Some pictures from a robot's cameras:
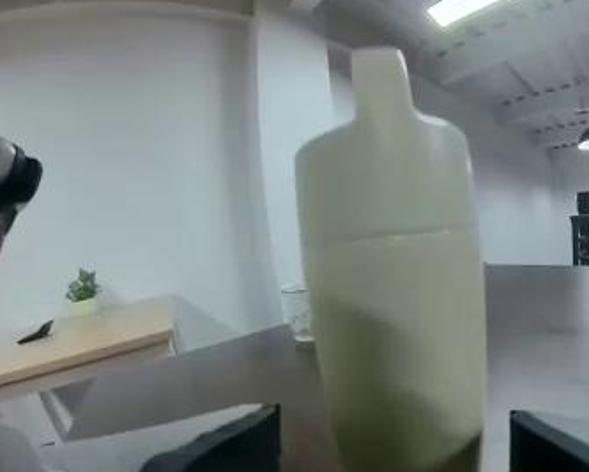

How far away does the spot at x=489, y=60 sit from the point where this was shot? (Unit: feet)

Approximately 6.5 ft

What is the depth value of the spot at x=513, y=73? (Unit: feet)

Approximately 7.8 ft

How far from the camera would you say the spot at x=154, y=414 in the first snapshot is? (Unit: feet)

Approximately 0.9 ft

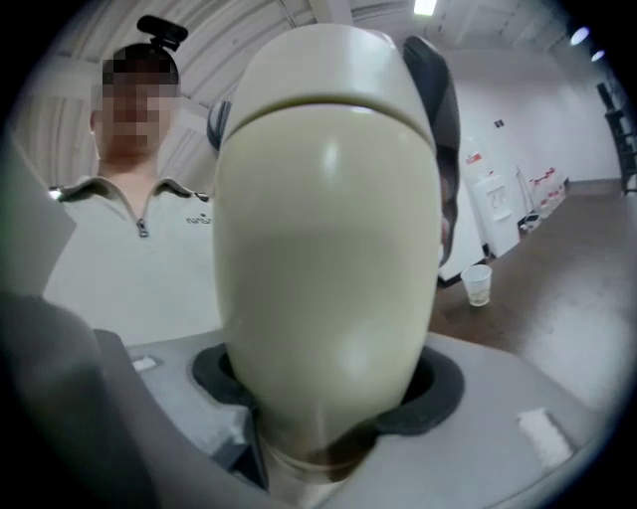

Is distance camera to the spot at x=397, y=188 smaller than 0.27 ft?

Yes

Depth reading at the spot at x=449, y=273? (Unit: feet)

Approximately 4.1 ft

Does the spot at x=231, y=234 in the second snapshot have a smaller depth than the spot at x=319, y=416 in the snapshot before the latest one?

Yes

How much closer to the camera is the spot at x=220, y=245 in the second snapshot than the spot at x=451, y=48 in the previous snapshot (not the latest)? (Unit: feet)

7.3 ft

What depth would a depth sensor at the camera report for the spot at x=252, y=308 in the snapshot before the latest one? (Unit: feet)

Approximately 5.6 ft

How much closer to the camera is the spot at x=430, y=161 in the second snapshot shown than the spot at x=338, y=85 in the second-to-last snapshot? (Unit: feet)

6.5 ft

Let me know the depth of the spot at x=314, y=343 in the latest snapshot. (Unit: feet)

Approximately 0.2 ft

